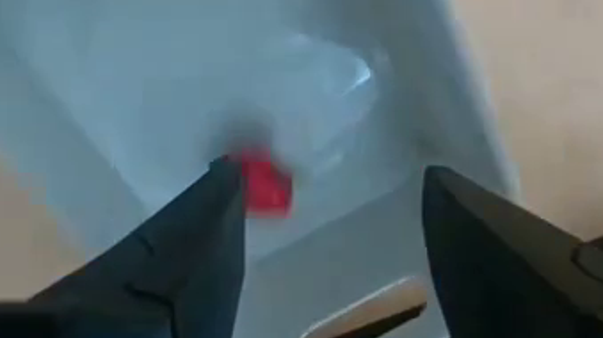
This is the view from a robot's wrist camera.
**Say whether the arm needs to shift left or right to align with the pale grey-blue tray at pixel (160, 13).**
left

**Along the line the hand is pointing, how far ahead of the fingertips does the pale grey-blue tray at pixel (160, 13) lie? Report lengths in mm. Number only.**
123

